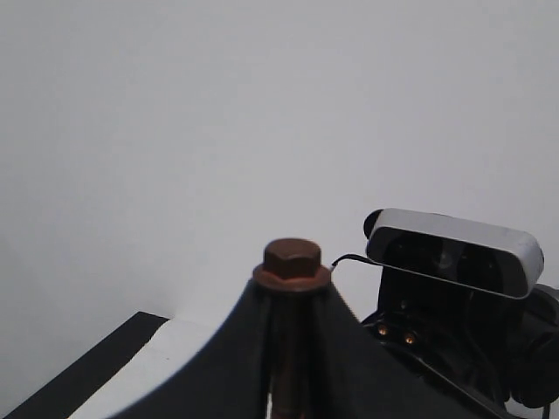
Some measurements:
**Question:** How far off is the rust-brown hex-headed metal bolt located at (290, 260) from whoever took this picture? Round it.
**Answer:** about 10 cm

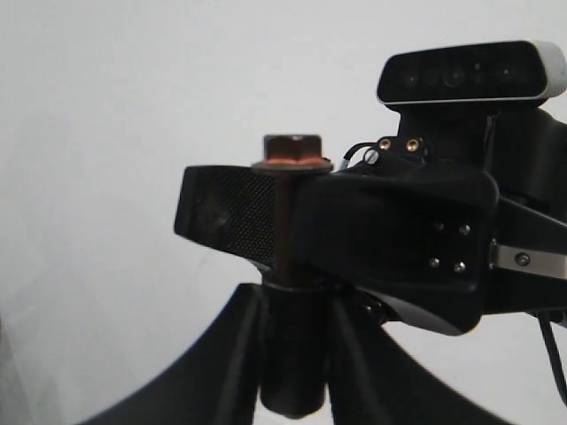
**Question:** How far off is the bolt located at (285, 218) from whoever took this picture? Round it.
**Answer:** about 10 cm

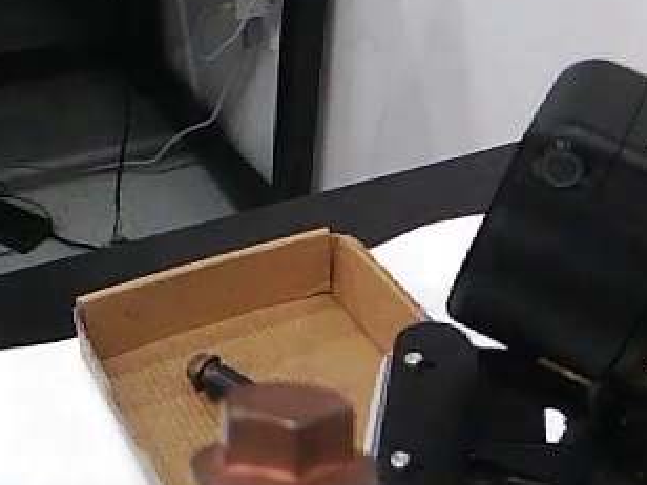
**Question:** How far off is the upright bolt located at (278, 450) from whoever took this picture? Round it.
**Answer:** about 10 cm

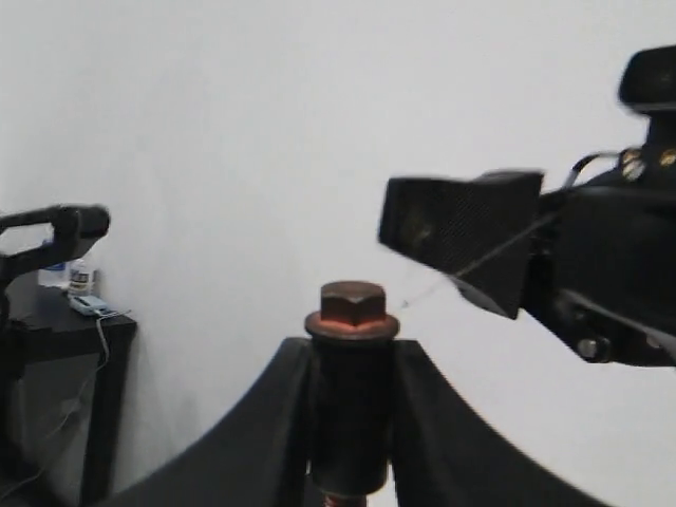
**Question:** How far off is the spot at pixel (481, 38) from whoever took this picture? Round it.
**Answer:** about 68 cm

